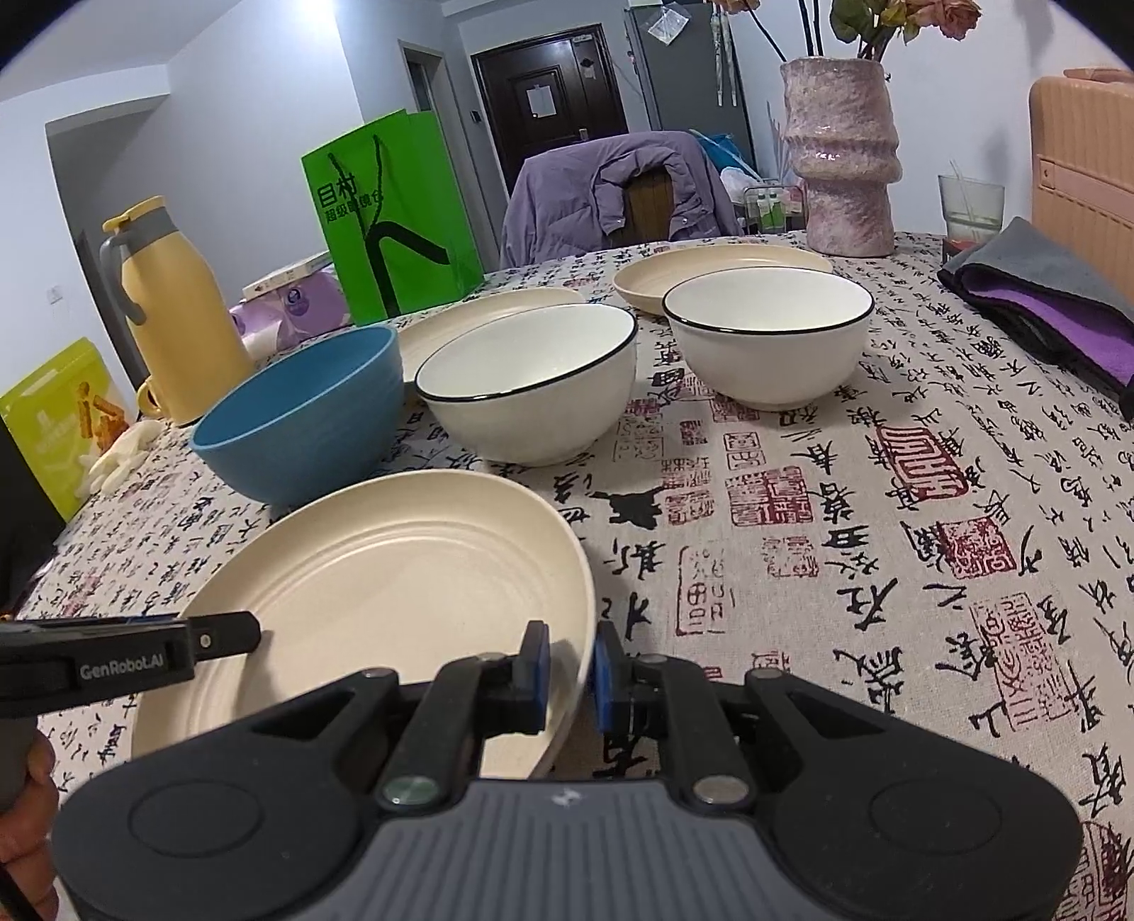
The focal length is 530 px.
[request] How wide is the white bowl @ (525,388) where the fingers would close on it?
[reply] roughly 9.7 centimetres
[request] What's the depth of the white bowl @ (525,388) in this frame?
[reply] Depth: 22.0 centimetres.
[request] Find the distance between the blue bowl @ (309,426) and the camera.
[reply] Roughly 24.7 centimetres from the viewpoint.
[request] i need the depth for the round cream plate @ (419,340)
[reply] I'd say 48.9 centimetres.
